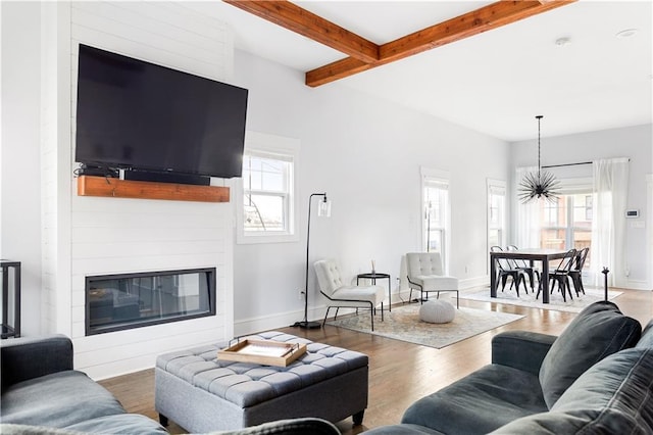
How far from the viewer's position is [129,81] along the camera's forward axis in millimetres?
3324

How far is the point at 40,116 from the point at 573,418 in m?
3.99

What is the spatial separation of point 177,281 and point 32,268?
1.11m

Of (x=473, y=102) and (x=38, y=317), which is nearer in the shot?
(x=38, y=317)

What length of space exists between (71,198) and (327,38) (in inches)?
103

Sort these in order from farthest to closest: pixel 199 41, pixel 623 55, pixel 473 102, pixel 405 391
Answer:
pixel 473 102 > pixel 623 55 > pixel 199 41 > pixel 405 391

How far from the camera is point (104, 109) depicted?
323cm

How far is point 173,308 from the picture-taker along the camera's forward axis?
12.9ft

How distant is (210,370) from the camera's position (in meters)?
2.34

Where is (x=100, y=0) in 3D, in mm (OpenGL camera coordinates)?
(-1790, 1717, -3434)

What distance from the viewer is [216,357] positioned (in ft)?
8.35

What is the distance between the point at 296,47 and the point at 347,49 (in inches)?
26.1

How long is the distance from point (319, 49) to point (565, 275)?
17.7 feet

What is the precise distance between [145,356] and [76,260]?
0.99 m

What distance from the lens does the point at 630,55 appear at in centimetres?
485

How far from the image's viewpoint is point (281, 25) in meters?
3.83

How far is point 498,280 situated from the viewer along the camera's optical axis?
7.72 m

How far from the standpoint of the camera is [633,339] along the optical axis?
1704 millimetres

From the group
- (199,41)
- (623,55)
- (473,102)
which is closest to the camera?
(199,41)

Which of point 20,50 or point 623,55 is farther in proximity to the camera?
point 623,55

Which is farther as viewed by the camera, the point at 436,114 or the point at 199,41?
the point at 436,114

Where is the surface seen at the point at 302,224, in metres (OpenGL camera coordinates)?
(-0.30, -0.08, -5.34)

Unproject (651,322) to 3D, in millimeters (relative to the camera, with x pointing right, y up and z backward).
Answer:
(1338, -431, -1785)
